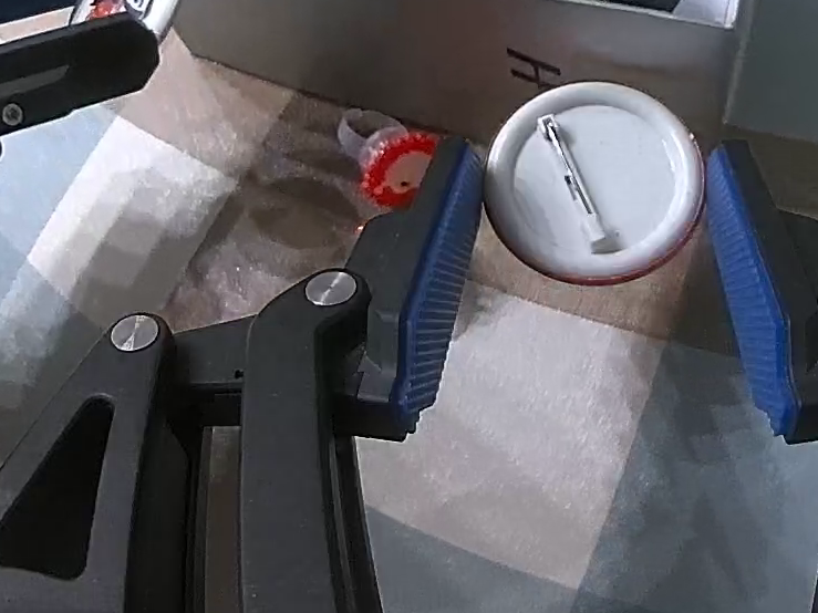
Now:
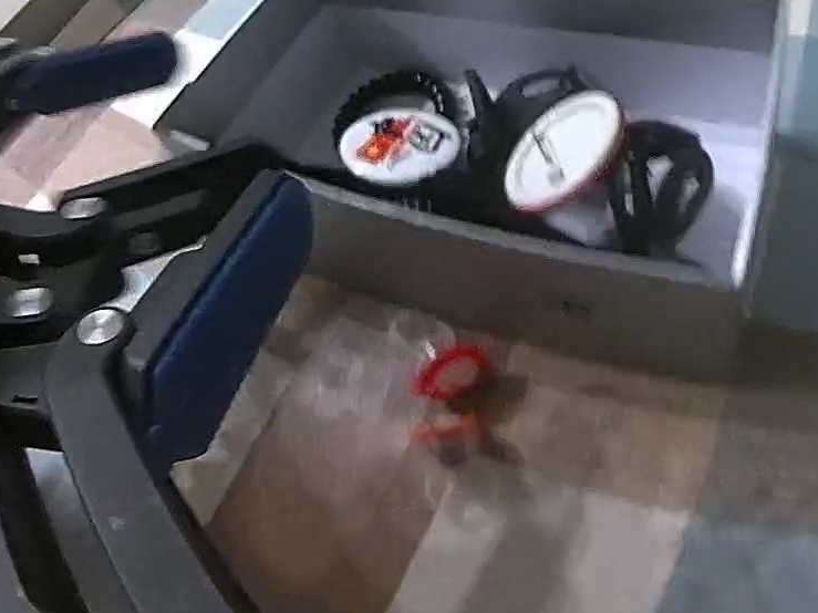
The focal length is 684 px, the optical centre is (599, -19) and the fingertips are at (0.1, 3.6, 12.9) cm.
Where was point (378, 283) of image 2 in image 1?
[332, 87]
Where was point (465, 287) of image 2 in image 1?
[423, 68]
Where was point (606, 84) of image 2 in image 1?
out of view
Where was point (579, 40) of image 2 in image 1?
out of view
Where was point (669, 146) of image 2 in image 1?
out of view
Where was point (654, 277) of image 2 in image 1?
[635, 12]
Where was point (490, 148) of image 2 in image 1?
out of view
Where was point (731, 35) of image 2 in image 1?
out of view
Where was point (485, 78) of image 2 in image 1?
out of view
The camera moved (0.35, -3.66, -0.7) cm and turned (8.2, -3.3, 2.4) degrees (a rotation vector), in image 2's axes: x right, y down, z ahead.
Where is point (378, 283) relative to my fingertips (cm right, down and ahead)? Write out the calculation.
In image 1: (332, 87)
Lens distortion: too large to triangulate
Estimated depth ~ 18.7 cm
Right of the camera ~ -6.8 cm
Down from the camera ~ 9.3 cm
From the fingertips = (right, down, depth) - fingertips = (-6.8, 9.3, 18.7) - (0.1, 3.6, 12.9) = (-6.9, 5.7, 5.8) cm
Between the fingers? no
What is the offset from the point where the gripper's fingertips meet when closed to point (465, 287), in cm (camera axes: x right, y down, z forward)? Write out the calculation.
In image 1: (423, 68)
Lens distortion: too large to triangulate
Estimated depth ~ 16.4 cm
Right of the camera ~ -3.5 cm
Down from the camera ~ 8.0 cm
From the fingertips = (right, down, depth) - fingertips = (-3.5, 8.0, 16.4) - (0.1, 3.6, 12.9) = (-3.6, 4.4, 3.5) cm
Between the fingers? no
